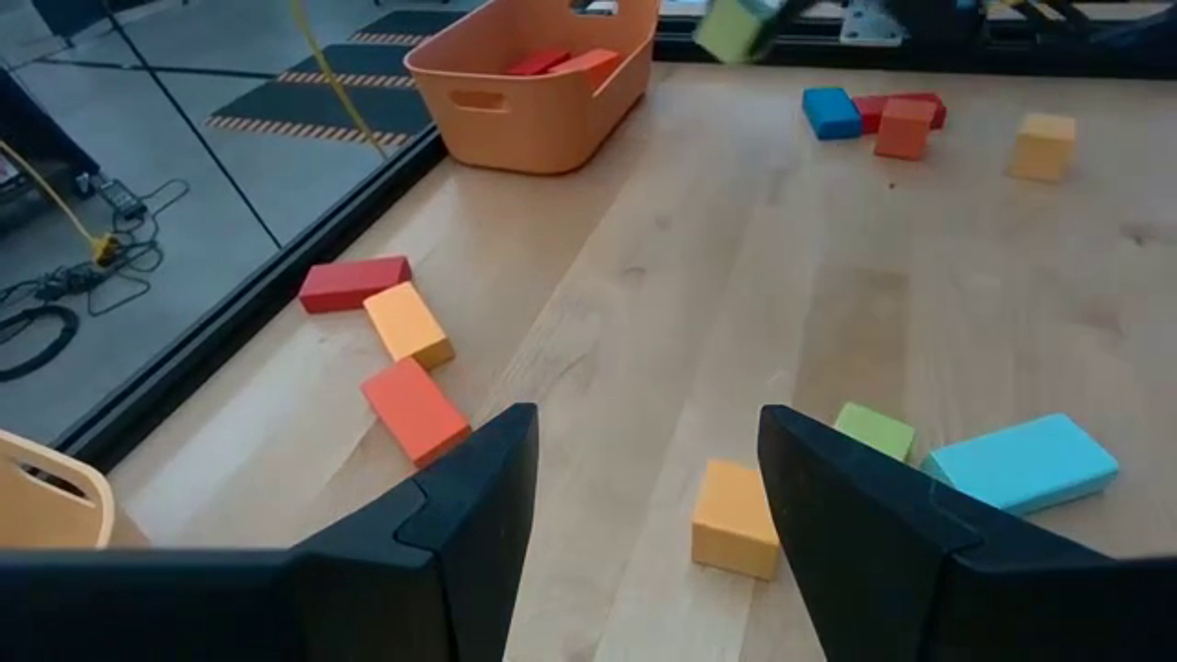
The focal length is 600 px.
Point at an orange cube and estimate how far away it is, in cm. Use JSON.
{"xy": [736, 519], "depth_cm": 20.5}
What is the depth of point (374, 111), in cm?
262.1
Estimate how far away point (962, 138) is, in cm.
42.0
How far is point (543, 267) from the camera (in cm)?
36.4
